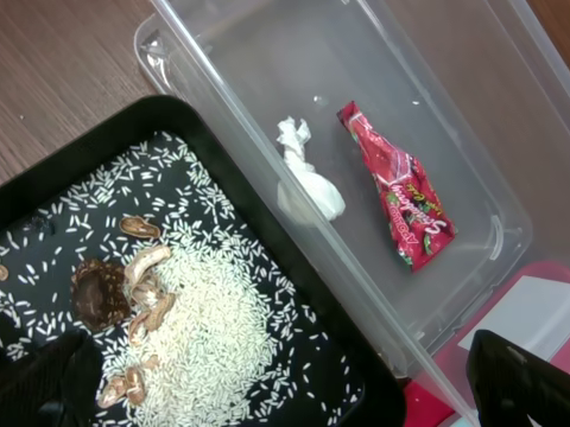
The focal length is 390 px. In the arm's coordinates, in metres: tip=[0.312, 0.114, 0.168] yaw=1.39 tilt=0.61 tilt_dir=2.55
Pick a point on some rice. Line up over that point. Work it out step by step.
Rice: at (201, 320)
Spot straight below the gripper: (213, 288)
Gap right in the image ~ -0.007 m
Gap up in the image ~ -0.022 m
Image right, in the arm's axes = (cos(yaw), sin(yaw)) = (cos(1.39), sin(1.39)) = (0.180, 0.984)
Image up, in the arm's axes = (-sin(yaw), cos(yaw)) = (-0.984, 0.180)
Move = gap right * image right + gap up * image up = -0.007 * (0.180, 0.984) + (-0.022) * (-0.984, 0.180) = (0.020, -0.011) m
Target = tip + move = (0.312, 0.114) + (0.020, -0.011) = (0.332, 0.103) m
Length of the move = sqrt(0.020**2 + (-0.011)**2) = 0.023 m
Lined up already (within 0.02 m)? 0.023 >= 0.02, so no
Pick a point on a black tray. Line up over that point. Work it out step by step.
Black tray: at (46, 178)
Spot straight below the gripper: (213, 288)
Gap right in the image ~ -0.100 m
Gap up in the image ~ 0.066 m
Image right, in the arm's axes = (cos(yaw), sin(yaw)) = (cos(1.39), sin(1.39)) = (0.180, 0.984)
Image up, in the arm's axes = (-sin(yaw), cos(yaw)) = (-0.984, 0.180)
Move = gap right * image right + gap up * image up = -0.100 * (0.180, 0.984) + 0.066 * (-0.984, 0.180) = (-0.083, -0.087) m
Target = tip + move = (0.312, 0.114) + (-0.083, -0.087) = (0.229, 0.027) m
Length of the move = sqrt((-0.083)**2 + (-0.087)**2) = 0.120 m
Lined up already (within 0.02 m)? 0.120 >= 0.02, so no
